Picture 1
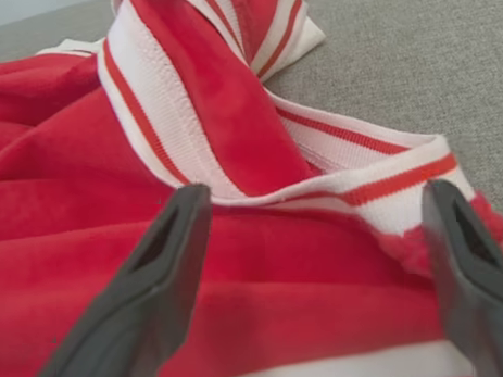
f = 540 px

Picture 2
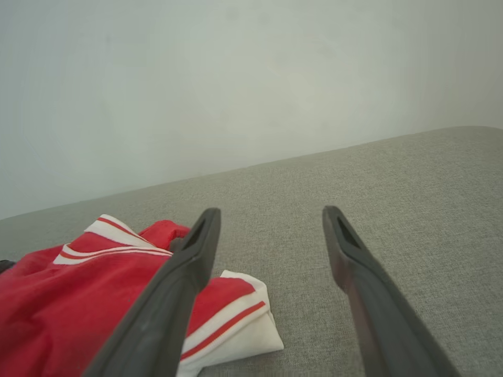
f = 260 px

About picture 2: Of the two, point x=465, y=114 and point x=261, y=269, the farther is point x=465, y=114.
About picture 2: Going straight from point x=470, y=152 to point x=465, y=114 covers 24.6 cm.
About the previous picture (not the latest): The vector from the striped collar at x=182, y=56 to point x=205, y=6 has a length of 1.7 cm.
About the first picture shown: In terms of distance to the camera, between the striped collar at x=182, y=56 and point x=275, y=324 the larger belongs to the striped collar at x=182, y=56.
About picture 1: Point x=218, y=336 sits 12.3 cm from the camera.
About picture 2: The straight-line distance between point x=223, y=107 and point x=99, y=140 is 27.2 cm.
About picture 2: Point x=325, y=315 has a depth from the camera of 16.9 cm.
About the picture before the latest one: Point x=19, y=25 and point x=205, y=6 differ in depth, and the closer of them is point x=205, y=6.
